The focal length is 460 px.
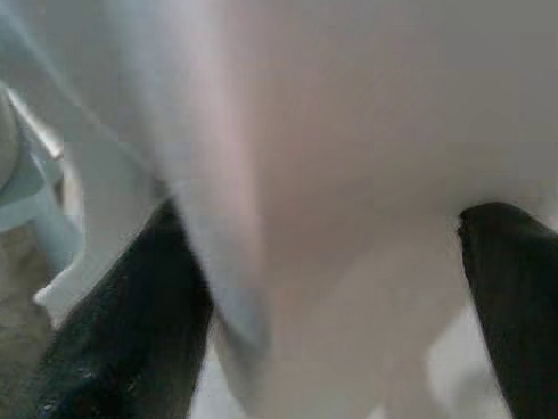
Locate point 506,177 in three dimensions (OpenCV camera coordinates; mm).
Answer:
(46, -7, 91)

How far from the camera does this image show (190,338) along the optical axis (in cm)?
7.3

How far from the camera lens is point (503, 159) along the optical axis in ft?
0.296

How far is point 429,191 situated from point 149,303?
5.8 cm

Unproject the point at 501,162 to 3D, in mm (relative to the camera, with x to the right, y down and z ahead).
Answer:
(45, -10, 90)

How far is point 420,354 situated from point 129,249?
0.255 feet

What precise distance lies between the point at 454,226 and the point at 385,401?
5.6 cm

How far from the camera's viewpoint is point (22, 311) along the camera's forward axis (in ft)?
2.905

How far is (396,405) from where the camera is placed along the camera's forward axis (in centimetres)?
12.4

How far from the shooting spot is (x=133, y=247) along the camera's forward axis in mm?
71

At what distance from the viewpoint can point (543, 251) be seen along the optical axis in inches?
2.84

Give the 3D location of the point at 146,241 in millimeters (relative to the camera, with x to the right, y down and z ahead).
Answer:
(-20, 5, 71)

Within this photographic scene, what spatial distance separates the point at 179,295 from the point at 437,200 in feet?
0.179

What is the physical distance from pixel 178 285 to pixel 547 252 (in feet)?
0.189

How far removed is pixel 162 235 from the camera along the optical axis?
73mm

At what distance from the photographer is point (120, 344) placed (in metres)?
0.060

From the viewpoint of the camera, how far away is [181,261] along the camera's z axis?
0.230 feet
